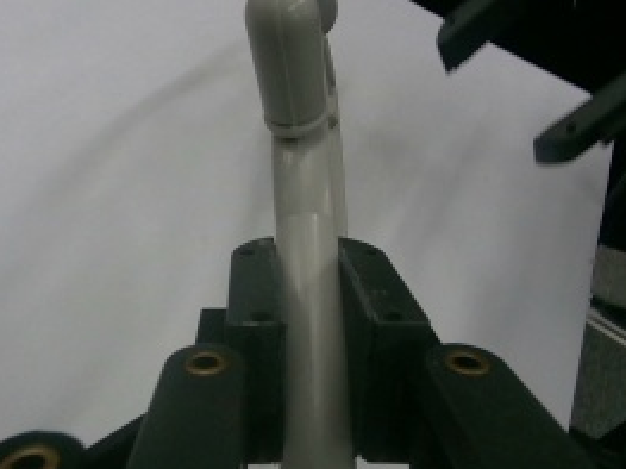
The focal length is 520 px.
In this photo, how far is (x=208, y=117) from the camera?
304 mm

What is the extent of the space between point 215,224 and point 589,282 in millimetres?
229

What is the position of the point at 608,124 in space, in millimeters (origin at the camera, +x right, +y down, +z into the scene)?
(102, -38, 190)

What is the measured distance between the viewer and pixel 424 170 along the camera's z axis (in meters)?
0.341

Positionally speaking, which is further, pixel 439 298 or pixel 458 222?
pixel 458 222

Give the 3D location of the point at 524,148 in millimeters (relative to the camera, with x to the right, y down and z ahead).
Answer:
(152, -62, 393)

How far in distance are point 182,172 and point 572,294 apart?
0.776ft

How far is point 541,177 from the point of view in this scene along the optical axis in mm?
378

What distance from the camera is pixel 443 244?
0.306m

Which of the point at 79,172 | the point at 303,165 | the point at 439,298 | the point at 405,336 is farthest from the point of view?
the point at 439,298

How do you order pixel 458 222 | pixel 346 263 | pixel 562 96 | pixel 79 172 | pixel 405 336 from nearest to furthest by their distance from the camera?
pixel 405 336 < pixel 346 263 < pixel 79 172 < pixel 458 222 < pixel 562 96

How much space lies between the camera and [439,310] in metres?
0.275

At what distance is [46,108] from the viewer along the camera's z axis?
266 millimetres

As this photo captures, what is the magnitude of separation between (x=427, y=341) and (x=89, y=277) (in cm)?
18.1

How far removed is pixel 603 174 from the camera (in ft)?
1.326

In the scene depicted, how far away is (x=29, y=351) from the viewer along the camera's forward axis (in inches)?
7.50

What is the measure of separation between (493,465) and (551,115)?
0.433 metres

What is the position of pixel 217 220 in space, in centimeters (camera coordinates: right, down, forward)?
(-4.9, -0.7, 26.0)

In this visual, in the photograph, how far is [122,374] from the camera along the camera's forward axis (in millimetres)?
198

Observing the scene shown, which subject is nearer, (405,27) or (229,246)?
(229,246)

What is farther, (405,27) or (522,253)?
(405,27)

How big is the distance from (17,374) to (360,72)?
0.299 meters

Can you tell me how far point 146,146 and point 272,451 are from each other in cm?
22.7
